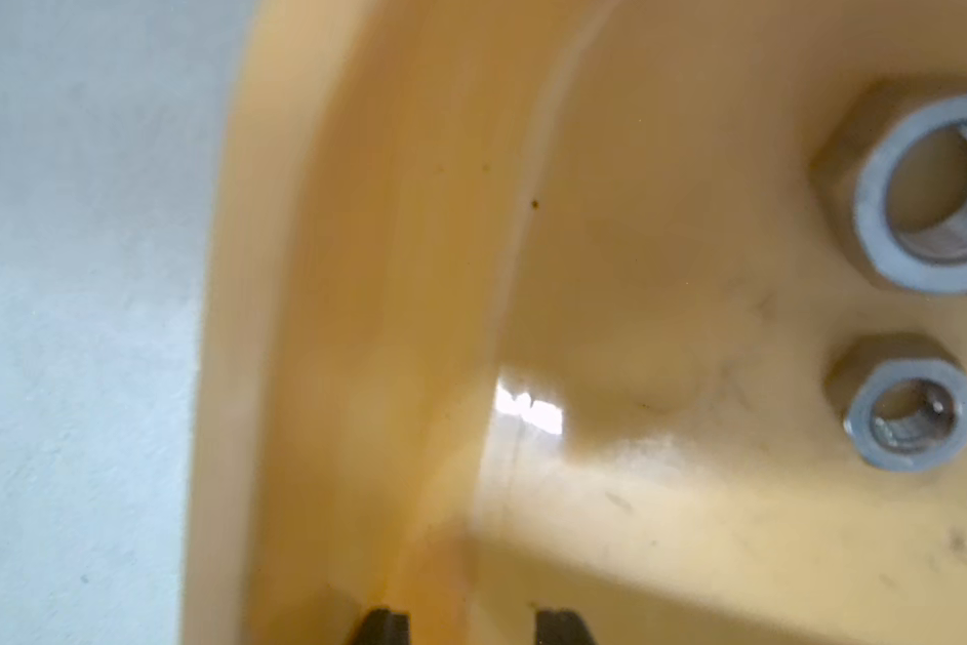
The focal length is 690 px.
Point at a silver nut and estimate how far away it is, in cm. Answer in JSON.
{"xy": [950, 254], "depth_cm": 9.0}
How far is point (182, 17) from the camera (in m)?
0.107
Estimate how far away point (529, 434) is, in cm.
11.1
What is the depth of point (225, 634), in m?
0.062
